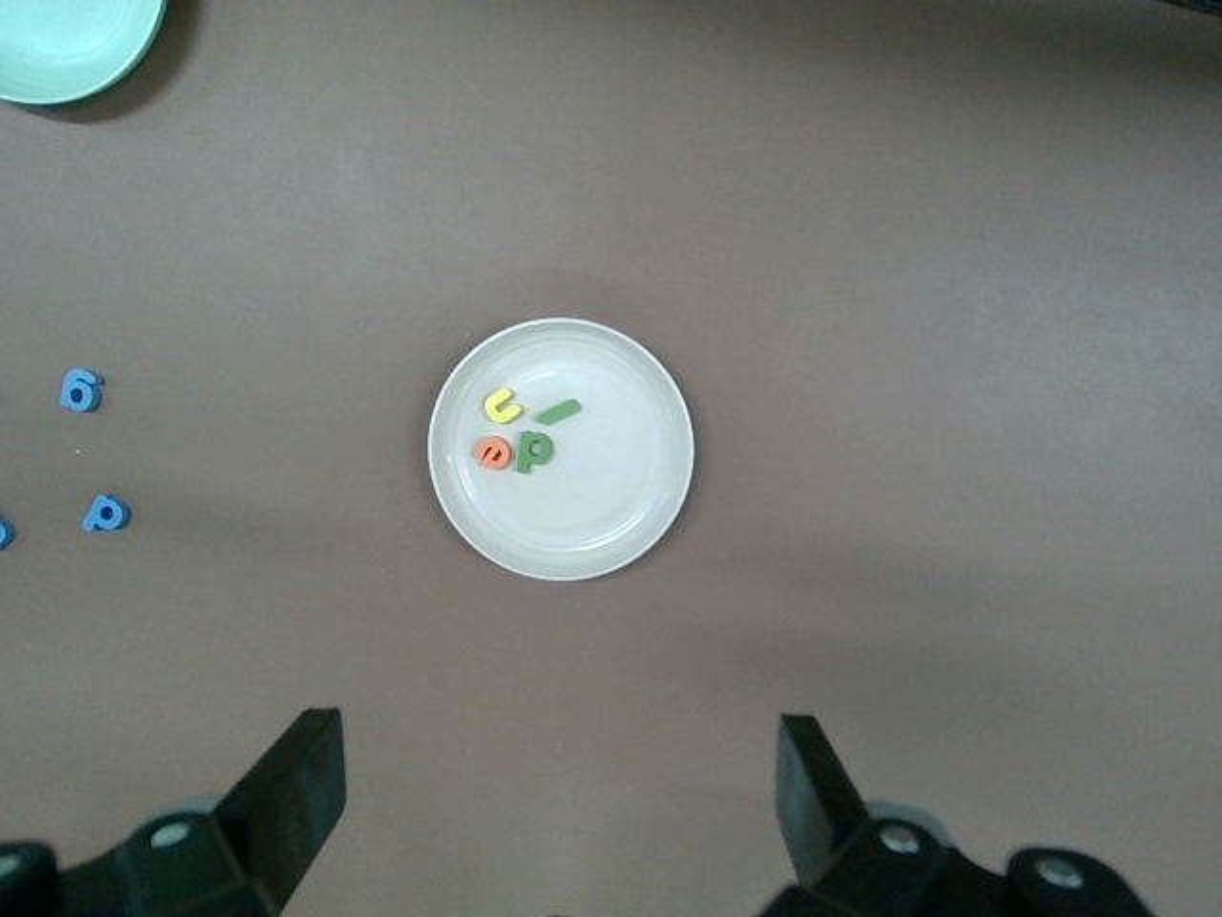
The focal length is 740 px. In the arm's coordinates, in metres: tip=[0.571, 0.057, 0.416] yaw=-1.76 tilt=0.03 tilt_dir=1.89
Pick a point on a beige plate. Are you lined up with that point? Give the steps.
Beige plate: at (611, 497)
Where the gripper would land: (608, 469)
Error right in the picture ≈ 0.002 m
Error up in the picture ≈ -0.022 m
Picture right, in the arm's axes = (cos(yaw), sin(yaw)) = (cos(-1.76), sin(-1.76)) = (-0.188, -0.982)
Picture up, in the arm's axes = (-sin(yaw), cos(yaw)) = (0.982, -0.188)
Move = error right × picture right + error up × picture up = 0.002 × (-0.188, -0.982) + (-0.022) × (0.982, -0.188) = (-0.022, 0.002) m
Target = tip + move = (0.571, 0.057) + (-0.022, 0.002) = (0.549, 0.059) m
Length of the move = √((-0.022)² + 0.002²) = 0.022 m
Lined up (within 0.02 m)? 0.022 ≥ 0.02, so no
